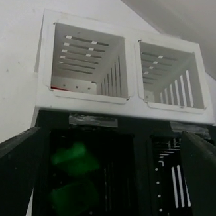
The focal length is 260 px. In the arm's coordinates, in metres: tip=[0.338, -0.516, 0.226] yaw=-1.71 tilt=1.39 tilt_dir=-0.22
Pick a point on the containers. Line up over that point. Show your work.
Containers: pixel (132, 72)
Where the gripper would land: (54, 193)
Error right in the picture: about 0.045 m
Error up in the picture: about 0.100 m
Picture right, in the arm's axes = (cos(yaw), sin(yaw)) = (cos(-1.71), sin(-1.71)) = (-0.139, -0.990)
Picture up, in the arm's axes = (-sin(yaw), cos(yaw)) = (0.990, -0.139)
Move = error right * picture right + error up * picture up = 0.045 * (-0.139, -0.990) + 0.100 * (0.990, -0.139) = (0.093, -0.058) m
New position = tip + move = (0.338, -0.516) + (0.093, -0.058) = (0.431, -0.574) m
Length of the move = sqrt(0.093^2 + (-0.058)^2) = 0.110 m
Lined up already (within 0.02 m)? 0.110 >= 0.02, so no
